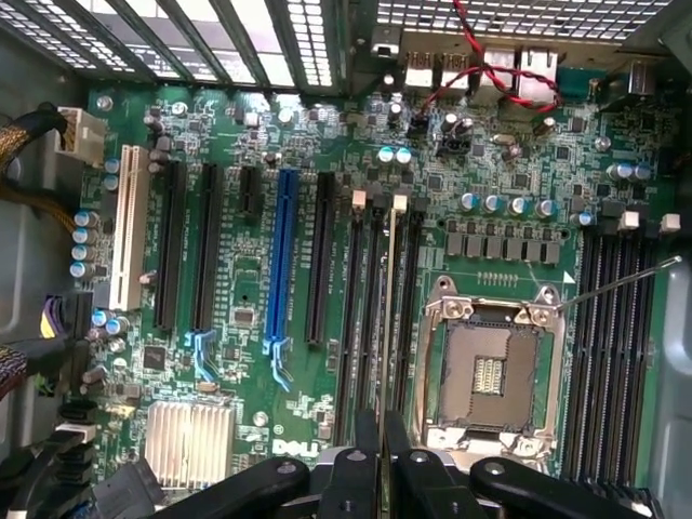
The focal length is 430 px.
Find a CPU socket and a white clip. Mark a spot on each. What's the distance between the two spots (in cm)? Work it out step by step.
CPU socket: pixel (493, 373), depth ≈ 23.0 cm
White clip: pixel (400, 201), depth ≈ 21.1 cm
Gap across the image ≈ 10.5 cm
Depth gap = 23.0 - 21.1 = 1.9 cm
Straight-line distance = √(gap across the image² + depth gap²) = √(10.5² + 1.9²) = 10.7 cm
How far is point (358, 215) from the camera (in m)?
0.22
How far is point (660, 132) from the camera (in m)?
0.23
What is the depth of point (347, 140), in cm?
23.1
